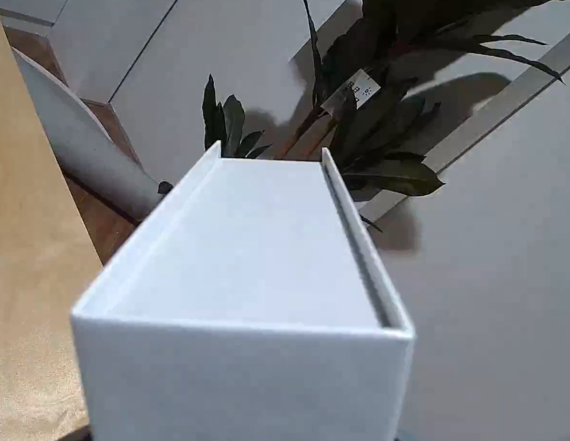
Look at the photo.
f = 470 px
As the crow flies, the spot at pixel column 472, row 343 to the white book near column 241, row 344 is 54 inches.
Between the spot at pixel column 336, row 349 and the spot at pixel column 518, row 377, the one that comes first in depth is the spot at pixel column 336, row 349.
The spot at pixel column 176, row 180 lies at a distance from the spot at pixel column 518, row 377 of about 57 inches.
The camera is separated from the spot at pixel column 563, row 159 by 47 inches.
